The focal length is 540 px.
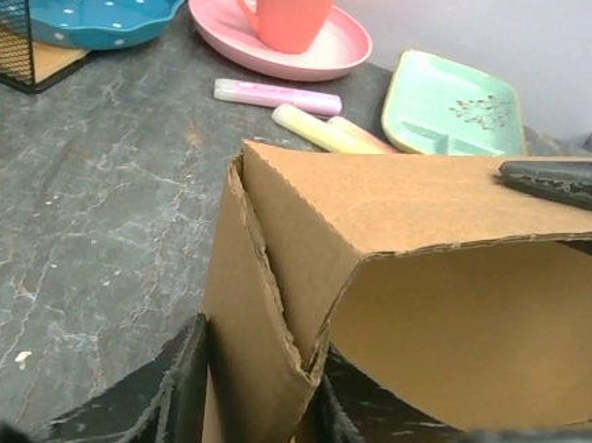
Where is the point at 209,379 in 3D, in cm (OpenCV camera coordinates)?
(-2.2, 4.1, 13.4)

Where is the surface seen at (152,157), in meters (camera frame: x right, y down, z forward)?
(-0.109, -0.048, 0.401)

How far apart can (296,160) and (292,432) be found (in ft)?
0.204

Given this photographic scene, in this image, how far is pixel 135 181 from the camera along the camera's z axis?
376 millimetres

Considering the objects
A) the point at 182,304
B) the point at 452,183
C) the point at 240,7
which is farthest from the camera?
the point at 240,7

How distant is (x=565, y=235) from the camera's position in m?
0.104

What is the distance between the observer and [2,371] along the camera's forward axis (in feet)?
0.814

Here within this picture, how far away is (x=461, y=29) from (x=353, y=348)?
528mm

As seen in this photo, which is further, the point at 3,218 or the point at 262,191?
the point at 3,218

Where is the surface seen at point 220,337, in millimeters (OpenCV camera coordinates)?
(-19, 29, 133)

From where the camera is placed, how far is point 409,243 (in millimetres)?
86

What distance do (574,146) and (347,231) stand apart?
0.675 metres

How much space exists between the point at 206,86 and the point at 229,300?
1.320 feet

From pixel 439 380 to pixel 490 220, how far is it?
0.143m

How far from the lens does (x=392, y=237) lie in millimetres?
87

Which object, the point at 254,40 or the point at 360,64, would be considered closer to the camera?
the point at 254,40

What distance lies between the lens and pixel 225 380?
0.125 meters

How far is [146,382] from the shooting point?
92mm

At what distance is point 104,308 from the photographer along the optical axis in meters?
0.292

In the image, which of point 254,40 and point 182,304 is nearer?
point 182,304

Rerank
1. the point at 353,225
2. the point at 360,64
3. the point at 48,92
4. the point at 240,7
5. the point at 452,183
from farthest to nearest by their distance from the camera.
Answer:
1. the point at 360,64
2. the point at 240,7
3. the point at 48,92
4. the point at 452,183
5. the point at 353,225

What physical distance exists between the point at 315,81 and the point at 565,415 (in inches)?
14.98

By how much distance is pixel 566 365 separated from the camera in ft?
0.826
